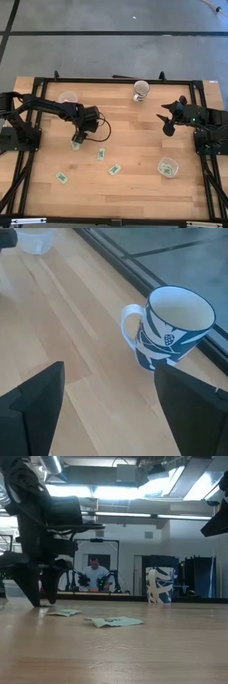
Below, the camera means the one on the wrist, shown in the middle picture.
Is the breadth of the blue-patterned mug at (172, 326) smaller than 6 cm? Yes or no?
No

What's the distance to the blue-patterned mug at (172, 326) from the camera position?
23.4 cm

